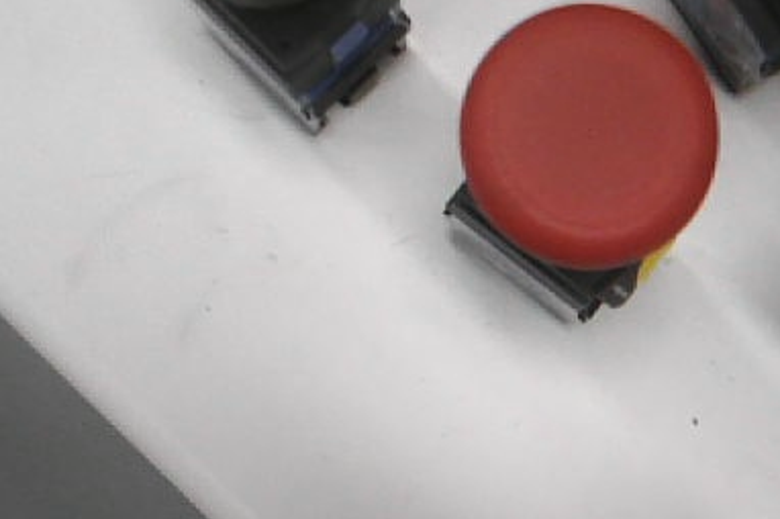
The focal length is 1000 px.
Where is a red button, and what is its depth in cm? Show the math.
Position in the image: (587, 111)
Edges: (531, 252), (647, 20)
Apparent size = sqrt((647 - 531)^2 + (252 - 20)^2) = 259 px
Physical size: about 3.8 cm
Depth = focal length * physical size / apparent size = 1000 * 3.8 / 259 = 14.7 cm
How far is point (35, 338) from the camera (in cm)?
21.2
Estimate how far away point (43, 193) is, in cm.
21.1
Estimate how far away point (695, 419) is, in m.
0.22
